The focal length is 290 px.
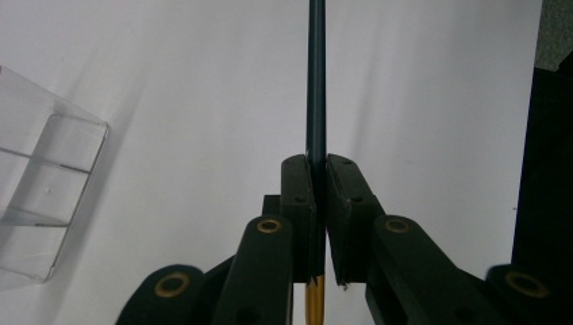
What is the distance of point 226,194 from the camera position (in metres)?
0.214

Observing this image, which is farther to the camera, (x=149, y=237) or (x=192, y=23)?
(x=192, y=23)

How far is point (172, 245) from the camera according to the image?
20.9 centimetres

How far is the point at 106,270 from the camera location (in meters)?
0.209

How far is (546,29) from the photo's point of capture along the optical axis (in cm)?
84.1

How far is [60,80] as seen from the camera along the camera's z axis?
0.253m

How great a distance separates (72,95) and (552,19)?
3.860 feet

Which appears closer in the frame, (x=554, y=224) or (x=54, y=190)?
(x=54, y=190)

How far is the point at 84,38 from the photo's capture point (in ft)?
0.857

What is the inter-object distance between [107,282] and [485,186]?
272 mm

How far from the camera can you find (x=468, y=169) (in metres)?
0.201

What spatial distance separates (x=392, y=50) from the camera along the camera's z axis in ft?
0.749

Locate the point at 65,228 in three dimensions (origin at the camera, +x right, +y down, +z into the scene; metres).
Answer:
(-0.163, 0.048, 0.215)

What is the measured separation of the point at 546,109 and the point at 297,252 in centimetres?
34.5

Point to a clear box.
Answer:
(42,197)

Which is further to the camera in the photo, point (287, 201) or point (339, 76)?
point (339, 76)

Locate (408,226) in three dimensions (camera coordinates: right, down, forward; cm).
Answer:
(3.0, 1.5, 7.1)

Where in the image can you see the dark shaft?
[314,81]

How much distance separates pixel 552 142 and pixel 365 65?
18.9cm
